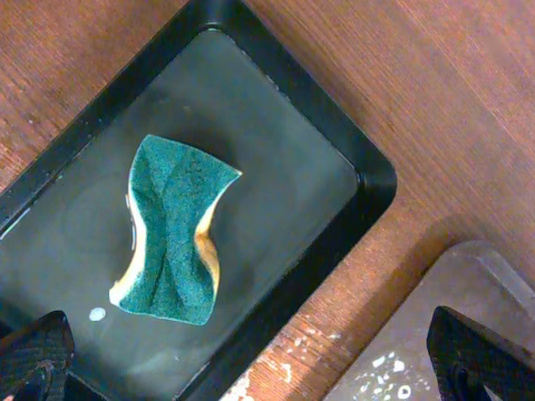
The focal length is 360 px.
Query: Fingertips to the sponge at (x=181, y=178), what's the distance? Reply in plain English.
Result: Something like 6.0 inches.
